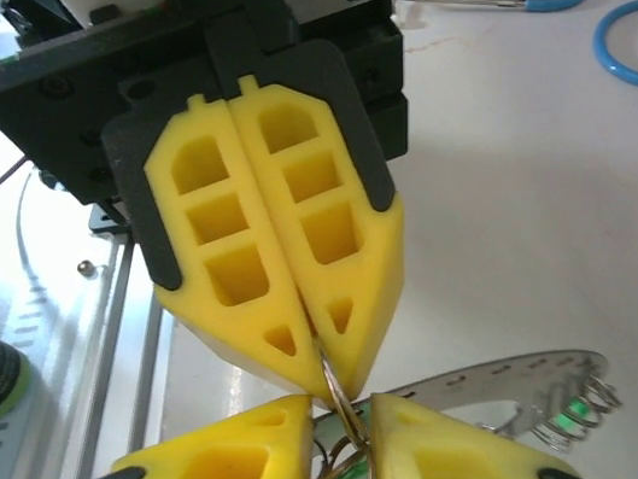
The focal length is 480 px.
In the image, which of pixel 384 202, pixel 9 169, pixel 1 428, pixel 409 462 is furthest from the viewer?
pixel 9 169

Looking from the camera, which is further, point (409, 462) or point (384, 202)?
point (384, 202)

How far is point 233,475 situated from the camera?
0.240ft

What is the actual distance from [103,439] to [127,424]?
0.62 inches

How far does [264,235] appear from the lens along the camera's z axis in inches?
3.59

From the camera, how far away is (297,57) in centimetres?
10.3

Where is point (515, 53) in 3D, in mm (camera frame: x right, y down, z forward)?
(168, -158, 398)

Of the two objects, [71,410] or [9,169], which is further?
[9,169]

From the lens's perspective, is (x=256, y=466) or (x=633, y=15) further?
(x=633, y=15)

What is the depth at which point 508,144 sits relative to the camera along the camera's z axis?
343 millimetres

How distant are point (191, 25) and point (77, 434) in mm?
264

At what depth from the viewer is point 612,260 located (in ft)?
0.905

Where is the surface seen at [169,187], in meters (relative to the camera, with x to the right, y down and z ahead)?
(-0.029, -0.010, 0.094)

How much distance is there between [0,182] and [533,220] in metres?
0.444

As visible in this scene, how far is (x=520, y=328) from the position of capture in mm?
264

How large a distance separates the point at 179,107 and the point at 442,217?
9.60 inches

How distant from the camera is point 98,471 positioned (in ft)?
0.878

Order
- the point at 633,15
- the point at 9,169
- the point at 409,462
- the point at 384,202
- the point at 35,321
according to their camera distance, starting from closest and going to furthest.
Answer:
the point at 409,462 < the point at 384,202 < the point at 35,321 < the point at 633,15 < the point at 9,169

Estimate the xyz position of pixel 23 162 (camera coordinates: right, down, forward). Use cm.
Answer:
(-26.9, -7.0, 43.9)

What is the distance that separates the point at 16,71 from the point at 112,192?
0.039 m

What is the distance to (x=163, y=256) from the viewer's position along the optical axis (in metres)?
0.092

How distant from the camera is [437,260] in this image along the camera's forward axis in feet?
0.984
